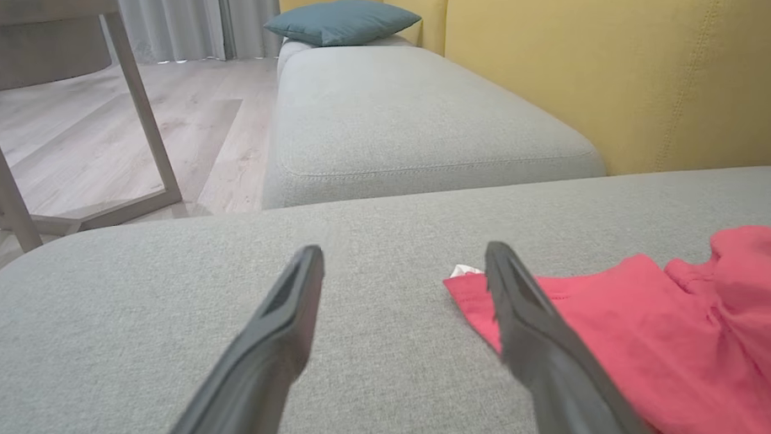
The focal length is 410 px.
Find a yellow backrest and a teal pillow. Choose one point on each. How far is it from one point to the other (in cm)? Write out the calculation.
Yellow backrest: pixel (661, 29), depth ≈ 60.5 cm
Teal pillow: pixel (347, 20), depth ≈ 157.9 cm
Offset in the image plane ≈ 77.2 cm
Depth offset = 157.9 − 60.5 = 97.4 cm
Straight-line distance = √(offset in the image plane² + depth offset²) = √(77.2² + 97.4²) = 124.3 cm
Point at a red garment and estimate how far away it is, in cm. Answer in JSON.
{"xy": [767, 351], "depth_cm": 15.8}
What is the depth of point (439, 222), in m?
0.38
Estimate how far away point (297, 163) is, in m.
0.62
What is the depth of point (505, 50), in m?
1.08
